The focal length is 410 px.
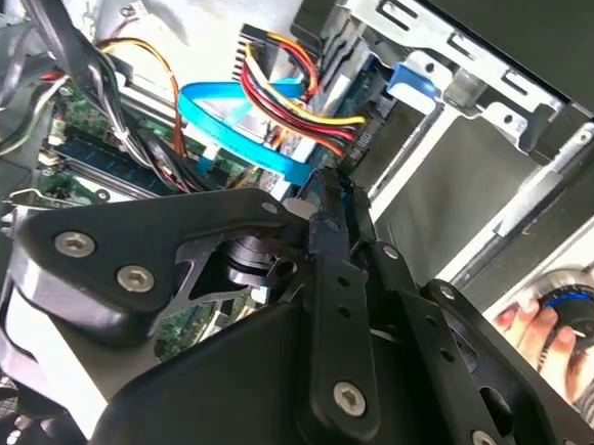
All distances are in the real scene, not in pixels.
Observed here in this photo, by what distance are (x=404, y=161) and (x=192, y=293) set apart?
99 millimetres

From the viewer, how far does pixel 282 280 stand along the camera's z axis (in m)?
0.109

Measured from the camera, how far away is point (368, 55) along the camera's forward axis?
5.78 inches

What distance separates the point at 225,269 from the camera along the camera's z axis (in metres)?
0.109

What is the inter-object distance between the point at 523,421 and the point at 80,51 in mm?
206

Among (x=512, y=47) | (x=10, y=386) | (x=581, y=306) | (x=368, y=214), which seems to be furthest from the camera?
(x=581, y=306)

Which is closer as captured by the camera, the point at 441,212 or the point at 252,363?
the point at 252,363

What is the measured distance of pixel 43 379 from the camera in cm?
7.2

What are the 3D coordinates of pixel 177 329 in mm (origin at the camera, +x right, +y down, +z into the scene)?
(-124, 112, 424)

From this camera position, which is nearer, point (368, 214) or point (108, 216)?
point (108, 216)

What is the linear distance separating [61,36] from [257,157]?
9.9cm

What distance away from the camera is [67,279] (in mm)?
64

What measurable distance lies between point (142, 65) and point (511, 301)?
0.400 meters

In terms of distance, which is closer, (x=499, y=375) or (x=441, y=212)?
(x=499, y=375)

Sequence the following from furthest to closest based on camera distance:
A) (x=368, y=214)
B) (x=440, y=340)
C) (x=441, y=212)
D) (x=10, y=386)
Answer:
1. (x=10, y=386)
2. (x=441, y=212)
3. (x=368, y=214)
4. (x=440, y=340)

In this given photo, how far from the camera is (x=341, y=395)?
0.063 metres

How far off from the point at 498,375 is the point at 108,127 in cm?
29.5

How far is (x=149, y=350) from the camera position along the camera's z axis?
0.070 meters

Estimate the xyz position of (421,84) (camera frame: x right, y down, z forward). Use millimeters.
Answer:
(43, -47, 138)

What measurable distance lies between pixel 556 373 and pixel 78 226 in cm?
42.7

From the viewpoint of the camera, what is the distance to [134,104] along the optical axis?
0.990 ft

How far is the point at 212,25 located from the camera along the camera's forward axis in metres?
0.276

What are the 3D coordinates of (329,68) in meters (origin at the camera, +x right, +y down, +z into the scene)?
(0.016, -0.075, 0.196)
